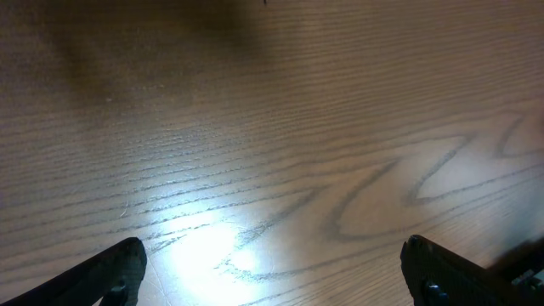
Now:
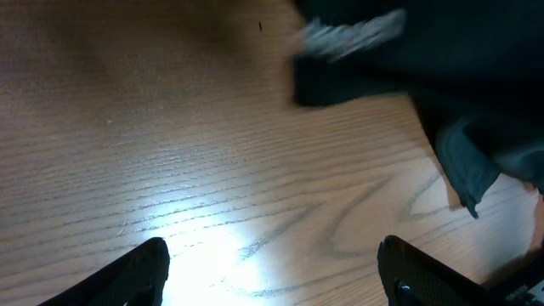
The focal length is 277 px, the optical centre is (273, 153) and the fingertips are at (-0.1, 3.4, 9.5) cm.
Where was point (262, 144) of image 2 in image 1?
[267, 124]
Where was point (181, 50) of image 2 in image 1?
[181, 25]
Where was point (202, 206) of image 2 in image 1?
[206, 188]
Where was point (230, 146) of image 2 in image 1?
[234, 126]
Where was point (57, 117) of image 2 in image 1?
[55, 95]
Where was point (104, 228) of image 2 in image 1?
[107, 209]
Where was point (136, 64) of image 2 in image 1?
[135, 39]
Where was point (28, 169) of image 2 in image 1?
[27, 149]
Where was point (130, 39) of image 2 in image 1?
[128, 12]
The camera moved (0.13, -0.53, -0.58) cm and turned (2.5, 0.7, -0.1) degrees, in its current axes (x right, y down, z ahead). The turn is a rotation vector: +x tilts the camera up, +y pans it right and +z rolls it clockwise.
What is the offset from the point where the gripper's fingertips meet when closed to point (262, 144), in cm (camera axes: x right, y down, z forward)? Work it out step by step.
Match in image 1: (267, 124)
Lens distortion: small
With the camera's turn undone = (267, 124) rotated by (-2.5, -0.7, 0.1) degrees = (264, 136)
Shift in y = 136 − 144 = -8 px, too small to triangulate
Depth ≈ 20.6 cm
Right of the camera = (x − centre x) × depth ÷ focal length = (262 − 273) × 20.6 ÷ 277 = -0.8 cm
Down from the camera = (y − centre y) × depth ÷ focal length = (144 − 153) × 20.6 ÷ 277 = -0.7 cm
From the fingertips = (right, down, depth) − fingertips = (-0.8, -0.7, 20.6) − (-0.1, 3.4, 9.5) = (-0.7, -4.1, 11.1) cm
Between the fingers? no
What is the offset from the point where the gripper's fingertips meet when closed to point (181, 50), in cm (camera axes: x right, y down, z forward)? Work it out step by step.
Match in image 1: (181, 25)
Lens distortion: small, but there's too little parallax to triangulate reliably
Depth ≈ 17.4 cm
Right of the camera = (x − centre x) × depth ÷ focal length = (181 − 273) × 17.4 ÷ 277 = -5.8 cm
Down from the camera = (y − centre y) × depth ÷ focal length = (50 − 153) × 17.4 ÷ 277 = -6.5 cm
From the fingertips = (right, down, depth) − fingertips = (-5.8, -6.5, 17.4) − (-0.1, 3.4, 9.5) = (-5.7, -9.9, 7.9) cm
Between the fingers? no
